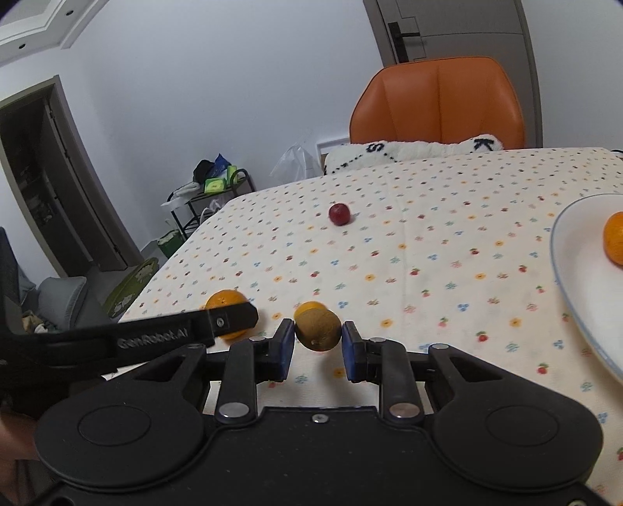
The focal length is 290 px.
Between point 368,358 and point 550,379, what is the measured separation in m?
0.115

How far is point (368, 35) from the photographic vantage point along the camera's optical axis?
3.842ft

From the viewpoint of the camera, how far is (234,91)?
150.6 centimetres

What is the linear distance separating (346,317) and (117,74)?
2.486m

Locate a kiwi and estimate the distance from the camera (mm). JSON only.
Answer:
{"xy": [318, 330], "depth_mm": 134}

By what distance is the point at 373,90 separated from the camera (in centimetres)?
69.3

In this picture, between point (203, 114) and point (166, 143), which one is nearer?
point (203, 114)

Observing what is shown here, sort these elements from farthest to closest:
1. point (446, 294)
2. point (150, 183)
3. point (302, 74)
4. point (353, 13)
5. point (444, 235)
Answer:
point (150, 183)
point (302, 74)
point (353, 13)
point (444, 235)
point (446, 294)

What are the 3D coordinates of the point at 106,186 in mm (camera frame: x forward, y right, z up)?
(2004, -1886, 625)

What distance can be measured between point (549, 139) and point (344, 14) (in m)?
1.287

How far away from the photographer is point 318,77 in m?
1.375

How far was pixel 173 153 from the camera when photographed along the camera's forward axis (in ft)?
6.066

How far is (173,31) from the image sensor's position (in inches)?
50.14

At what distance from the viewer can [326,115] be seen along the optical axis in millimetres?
1508

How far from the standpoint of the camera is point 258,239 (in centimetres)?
34.8

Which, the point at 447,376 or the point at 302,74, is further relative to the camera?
the point at 302,74

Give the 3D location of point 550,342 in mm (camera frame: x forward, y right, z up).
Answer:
(129, 138, -51)

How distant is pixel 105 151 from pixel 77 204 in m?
0.594
